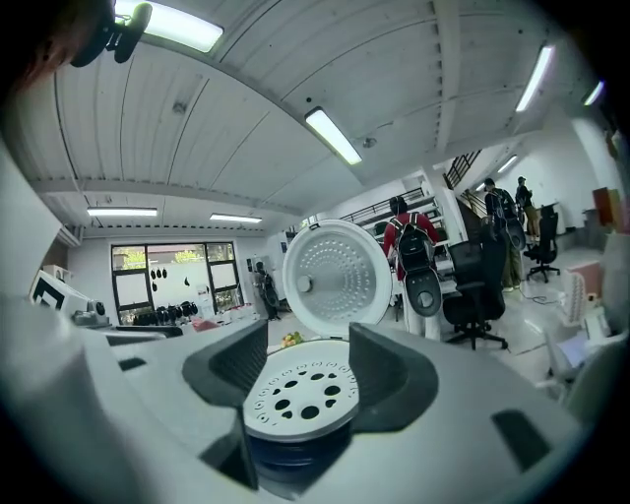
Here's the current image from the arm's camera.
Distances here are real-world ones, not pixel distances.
| point x=310, y=283 → point x=225, y=280 length | 4.68 m |
| depth to point x=329, y=122 | 1.25 m |
| measured depth of point x=310, y=283 | 0.36 m |
| nearest pick (point x=225, y=280, point x=241, y=186) | point x=241, y=186 |
| d(point x=426, y=205, point x=241, y=186) | 3.61 m |
| spatial distance point x=329, y=122 to point x=192, y=175 | 2.08 m |
| point x=339, y=122 camera depth | 1.58 m |
